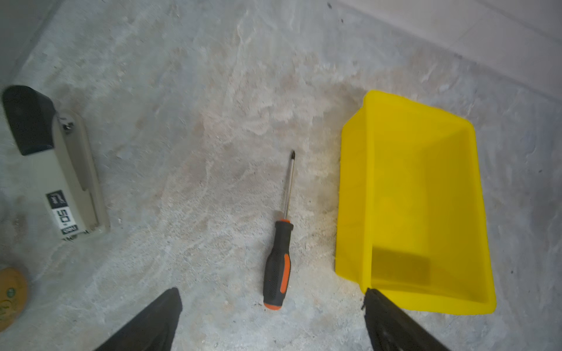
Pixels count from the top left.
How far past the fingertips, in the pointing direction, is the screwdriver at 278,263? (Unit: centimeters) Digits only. 10.6
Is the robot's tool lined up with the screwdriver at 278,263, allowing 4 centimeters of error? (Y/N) N
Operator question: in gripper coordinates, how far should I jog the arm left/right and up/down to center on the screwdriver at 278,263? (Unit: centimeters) 0.5 to the right, 10.1 down
